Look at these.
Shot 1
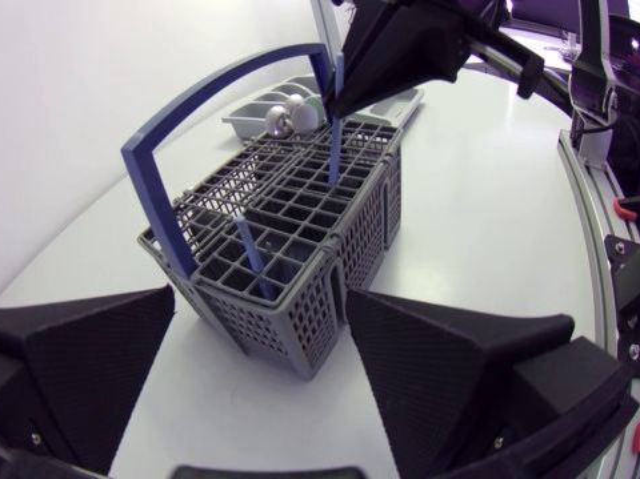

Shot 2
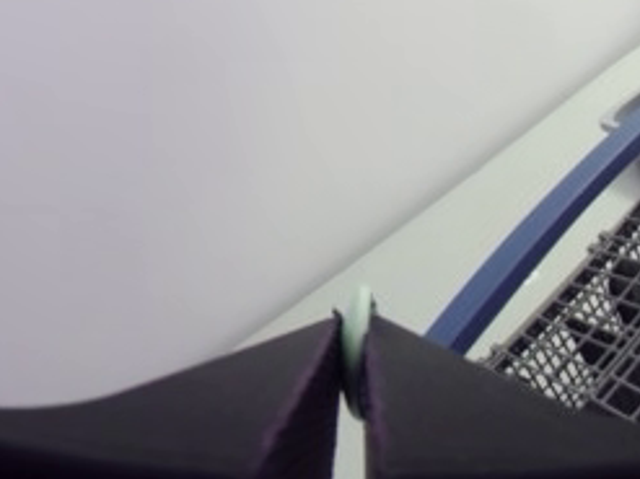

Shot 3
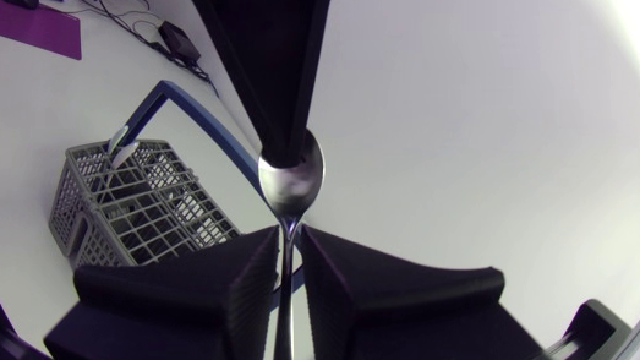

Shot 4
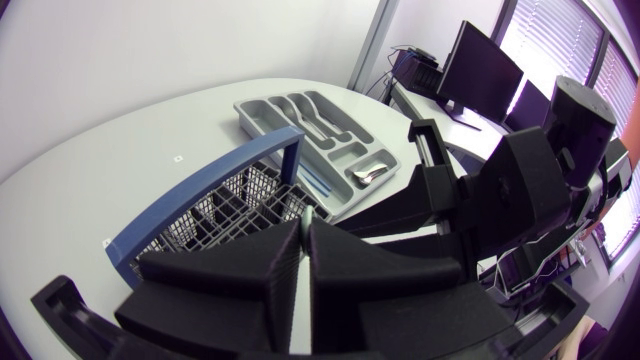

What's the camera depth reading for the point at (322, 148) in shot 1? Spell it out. two hundred sixty-eight millimetres
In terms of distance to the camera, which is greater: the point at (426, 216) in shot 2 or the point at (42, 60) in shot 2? the point at (426, 216) in shot 2
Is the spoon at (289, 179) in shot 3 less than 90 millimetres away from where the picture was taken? no
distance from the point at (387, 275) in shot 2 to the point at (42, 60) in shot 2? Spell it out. four hundred ninety-two millimetres
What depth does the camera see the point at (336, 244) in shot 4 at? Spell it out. sixty-five millimetres
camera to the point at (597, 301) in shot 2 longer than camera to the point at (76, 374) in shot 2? no
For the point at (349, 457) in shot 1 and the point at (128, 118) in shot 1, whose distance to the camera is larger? the point at (128, 118) in shot 1
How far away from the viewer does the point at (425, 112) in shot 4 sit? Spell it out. one thousand twenty-four millimetres
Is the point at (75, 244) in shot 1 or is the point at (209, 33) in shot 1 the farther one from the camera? the point at (209, 33) in shot 1
